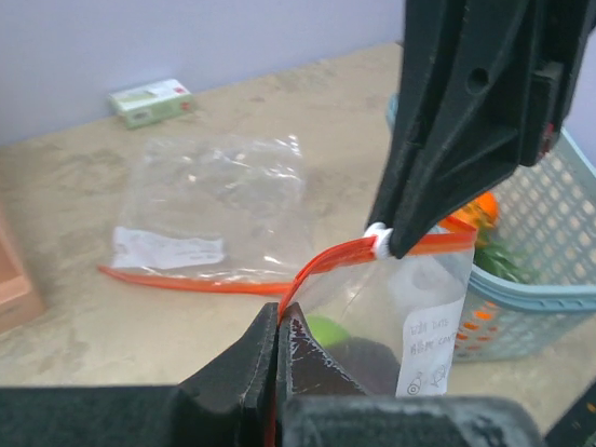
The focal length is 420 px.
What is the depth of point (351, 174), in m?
0.629
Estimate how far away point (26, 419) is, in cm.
3.1
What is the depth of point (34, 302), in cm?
42.0
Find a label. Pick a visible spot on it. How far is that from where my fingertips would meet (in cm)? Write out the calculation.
Where the fingertips would meet: at (281, 310), depth ≈ 14.8 cm
Label: at (139, 249), depth ≈ 45.5 cm
Forward = object depth - fingertip depth = 45.5 - 14.8 = 30.7 cm
Right of the fingertips ≈ -17.1 cm
Down from the fingertips ≈ -1.4 cm
Distance = √(forward² + right² + down²) = √(30.7² + (-17.1)² + (-1.4)²) = 35.2 cm
